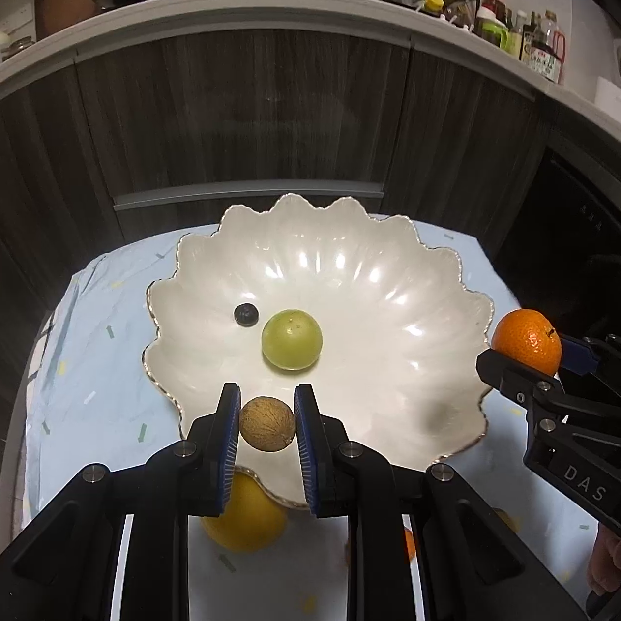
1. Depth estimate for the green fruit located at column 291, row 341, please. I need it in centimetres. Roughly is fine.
about 22 cm
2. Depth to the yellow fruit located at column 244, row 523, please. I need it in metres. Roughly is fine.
about 0.14 m
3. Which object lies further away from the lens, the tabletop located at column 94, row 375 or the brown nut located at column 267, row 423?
the tabletop
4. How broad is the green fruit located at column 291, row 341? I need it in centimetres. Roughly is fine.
about 5 cm
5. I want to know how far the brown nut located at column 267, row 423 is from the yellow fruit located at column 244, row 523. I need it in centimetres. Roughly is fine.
about 8 cm
